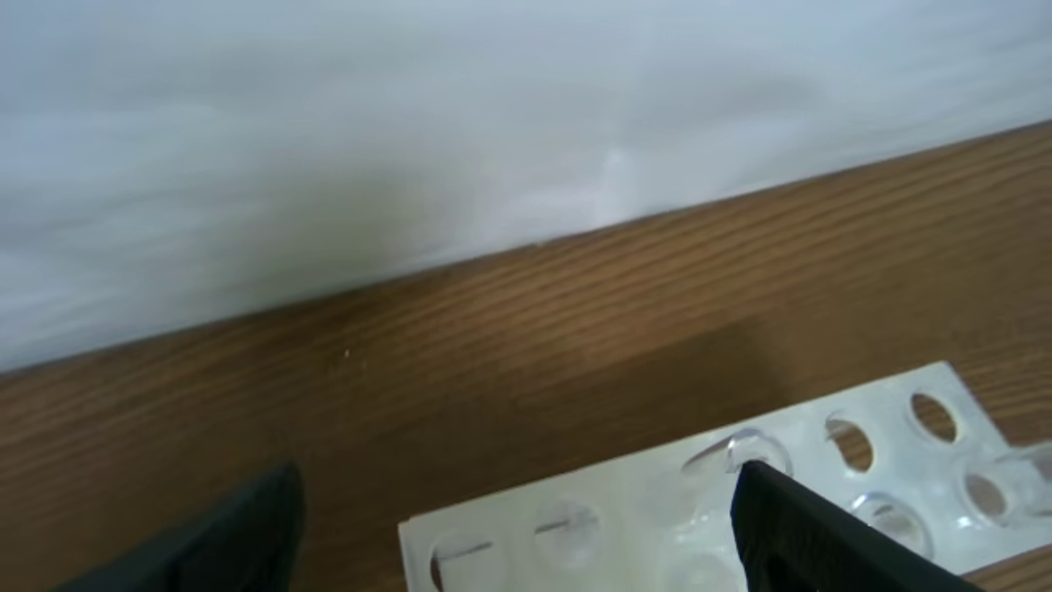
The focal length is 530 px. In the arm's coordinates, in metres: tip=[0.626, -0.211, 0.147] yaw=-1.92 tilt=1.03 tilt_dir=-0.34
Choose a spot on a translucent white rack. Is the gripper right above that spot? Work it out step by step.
Translucent white rack: pixel (615, 527)
Where the gripper would land: (516, 541)
Offset right in the picture ≈ 0.027 m
Offset up in the picture ≈ 0.005 m
Picture right, in the arm's axes = (cos(yaw), sin(yaw)) = (cos(-1.92), sin(-1.92)) = (-0.342, -0.940)
Picture up, in the arm's axes = (-sin(yaw), cos(yaw)) = (0.940, -0.342)
Move = offset right × picture right + offset up × picture up = 0.027 × (-0.342, -0.940) + 0.005 × (0.940, -0.342) = (-0.005, -0.027) m
Target = tip + move = (0.626, -0.211) + (-0.005, -0.027) = (0.621, -0.238) m
Length of the move = √((-0.005)² + (-0.027)²) = 0.027 m
Lined up (within 0.02 m)? 0.027 ≥ 0.02, so no
